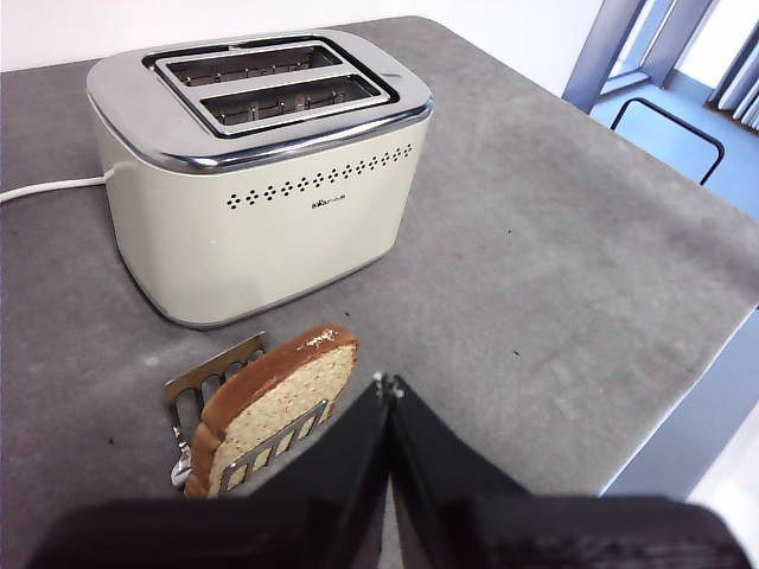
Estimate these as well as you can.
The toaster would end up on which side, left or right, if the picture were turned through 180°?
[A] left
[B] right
B

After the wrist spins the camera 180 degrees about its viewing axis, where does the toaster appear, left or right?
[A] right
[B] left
A

